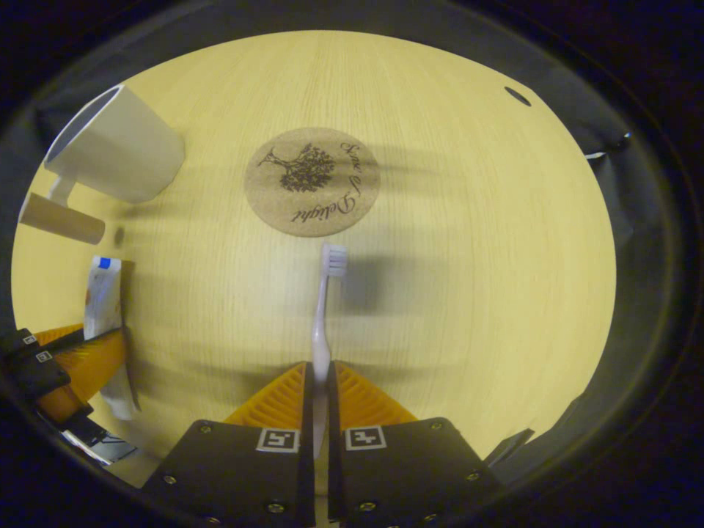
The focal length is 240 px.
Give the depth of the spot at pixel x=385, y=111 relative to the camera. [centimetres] 16.2 cm
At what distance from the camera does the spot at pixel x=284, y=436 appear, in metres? 0.060 m
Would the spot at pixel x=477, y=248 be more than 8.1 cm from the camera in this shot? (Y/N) Y
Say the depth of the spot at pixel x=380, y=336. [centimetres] 14.3 cm
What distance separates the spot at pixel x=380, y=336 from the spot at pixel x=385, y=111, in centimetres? 20.0 cm
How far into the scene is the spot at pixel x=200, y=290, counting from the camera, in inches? 5.2 in
